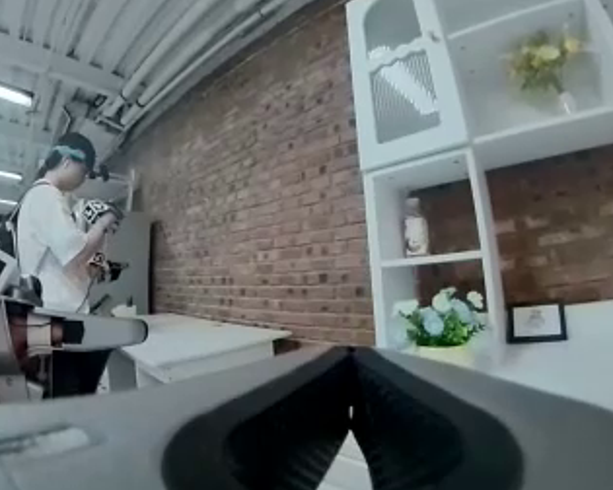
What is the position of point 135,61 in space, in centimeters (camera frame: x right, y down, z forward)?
(-167.0, -163.5, 228.0)

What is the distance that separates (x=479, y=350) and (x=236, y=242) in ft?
4.403

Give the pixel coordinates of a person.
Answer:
[63,253]

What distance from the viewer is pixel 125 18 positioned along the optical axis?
1770 millimetres

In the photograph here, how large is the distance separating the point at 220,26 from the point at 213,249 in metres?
1.405

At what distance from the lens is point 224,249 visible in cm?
171.2

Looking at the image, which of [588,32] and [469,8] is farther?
[469,8]

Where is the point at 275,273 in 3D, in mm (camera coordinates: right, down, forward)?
(-150, 137, 1436)

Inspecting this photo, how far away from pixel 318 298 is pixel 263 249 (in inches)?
15.94

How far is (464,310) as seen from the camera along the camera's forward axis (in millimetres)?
510

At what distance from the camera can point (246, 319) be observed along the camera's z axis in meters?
1.563

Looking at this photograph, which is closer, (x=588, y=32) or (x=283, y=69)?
(x=588, y=32)

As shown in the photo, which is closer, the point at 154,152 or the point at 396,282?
the point at 396,282

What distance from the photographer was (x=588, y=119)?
0.422 m

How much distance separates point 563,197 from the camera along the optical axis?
0.672 metres

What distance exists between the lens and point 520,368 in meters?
0.507

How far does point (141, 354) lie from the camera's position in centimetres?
96.5

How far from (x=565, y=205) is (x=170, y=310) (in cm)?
236.3
